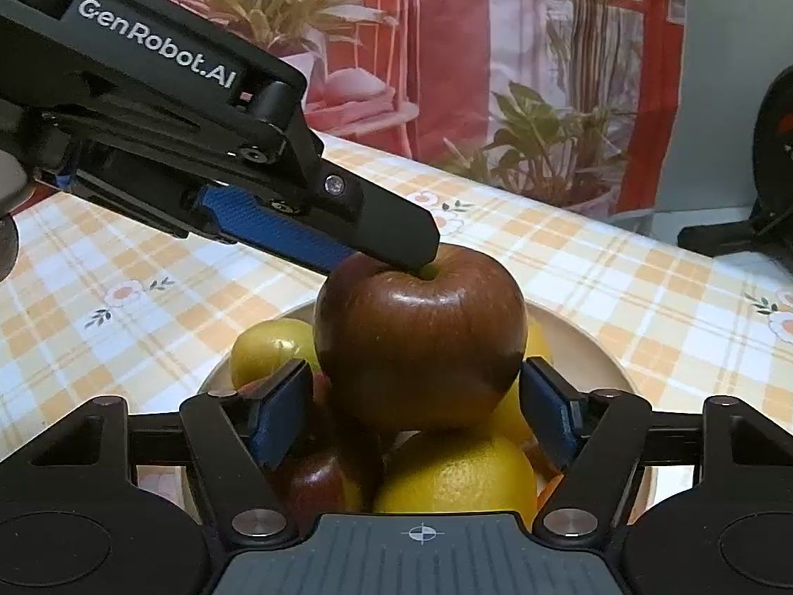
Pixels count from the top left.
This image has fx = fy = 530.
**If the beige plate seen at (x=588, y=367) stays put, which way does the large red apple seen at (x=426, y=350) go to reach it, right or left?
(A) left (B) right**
(B)

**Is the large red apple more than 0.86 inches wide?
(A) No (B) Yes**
(B)

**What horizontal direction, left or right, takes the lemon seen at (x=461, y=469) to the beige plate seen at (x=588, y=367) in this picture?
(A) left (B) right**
(B)

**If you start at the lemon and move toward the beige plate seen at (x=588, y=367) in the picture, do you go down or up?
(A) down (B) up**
(B)

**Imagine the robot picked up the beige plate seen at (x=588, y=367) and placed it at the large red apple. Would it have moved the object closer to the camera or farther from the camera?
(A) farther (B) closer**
(B)

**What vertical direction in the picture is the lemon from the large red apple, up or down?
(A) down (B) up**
(A)

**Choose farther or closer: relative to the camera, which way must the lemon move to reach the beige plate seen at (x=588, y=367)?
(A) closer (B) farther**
(B)

